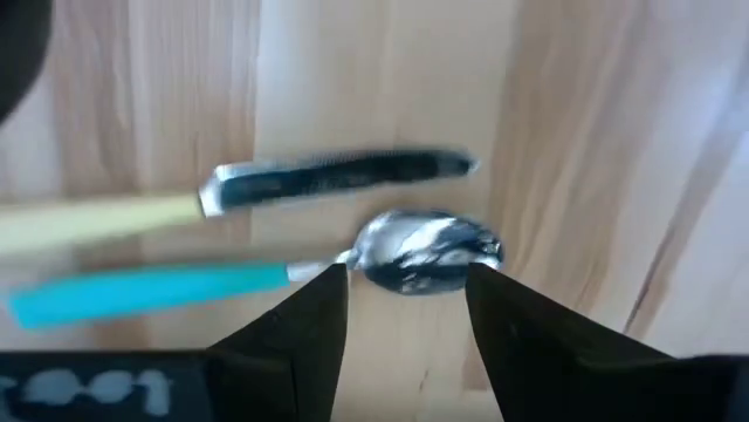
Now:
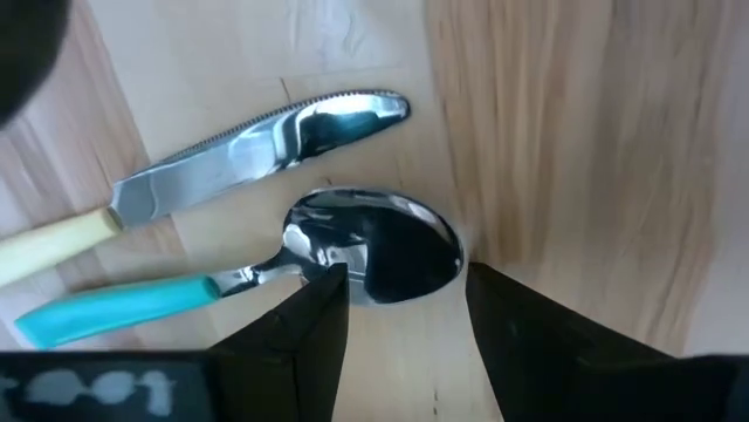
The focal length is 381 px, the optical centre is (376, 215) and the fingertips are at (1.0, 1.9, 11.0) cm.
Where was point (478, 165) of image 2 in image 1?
[503, 207]
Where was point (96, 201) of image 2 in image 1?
[174, 182]
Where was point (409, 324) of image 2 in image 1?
[426, 316]
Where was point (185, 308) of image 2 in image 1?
[240, 293]
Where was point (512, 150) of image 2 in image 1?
[524, 202]
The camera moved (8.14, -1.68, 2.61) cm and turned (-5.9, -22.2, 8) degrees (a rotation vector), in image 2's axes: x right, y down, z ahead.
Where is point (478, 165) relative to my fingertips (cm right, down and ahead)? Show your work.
Same point in image 1: (503, 207)
Lens distortion: small
Without the rotation = (503, 207) rotated by (5.9, 22.2, -8) degrees = (699, 126)
Shift in x = 699 − 478 = 221 px
Pixels from centre = 699 − 376 = 323 px
Depth = (focal length × move right − pixels from centre × move ahead) ÷ shift = (381 × 8.14 − 323 × 2.61) ÷ 221 = (3101.34 − 843.03) ÷ 221 = 2258.31 ÷ 221 = 10.2 cm
Right of the camera = (x − centre x) × depth ÷ focal length = (478 − 376) × 10.2 ÷ 381 = 2.7 cm
Down from the camera = (y − centre y) × depth ÷ focal length = (165 − 215) × 10.2 ÷ 381 = -1.3 cm
From the fingertips = (right, down, depth) − fingertips = (2.7, -1.3, 10.2) − (1.0, 1.9, 11.0) = (1.7, -3.2, -0.8) cm
If I closed now, would that point be between the fingertips? no
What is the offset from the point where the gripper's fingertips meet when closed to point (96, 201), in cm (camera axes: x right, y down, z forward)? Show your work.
Same point in image 1: (174, 182)
Lens distortion: small
Without the rotation = (174, 182) rotated by (5.9, 22.2, -8) degrees = (332, 164)
Shift in x = 332 − 96 = 236 px
Pixels from centre = 332 − 376 = -44 px
Depth = (focal length × move right − pixels from centre × move ahead) ÷ shift = (381 × 8.14 − (-44) × 2.61) ÷ 236 = (3101.34 − (-114.84)) ÷ 236 = 3216.18 ÷ 236 = 13.6 cm
Right of the camera ≈ -10.2 cm
Down from the camera ≈ -0.5 cm
From the fingertips = (right, down, depth) − fingertips = (-10.2, -0.5, 13.6) − (1.0, 1.9, 11.0) = (-11.2, -2.4, 2.6) cm
If I closed now, would that point be between the fingertips? no
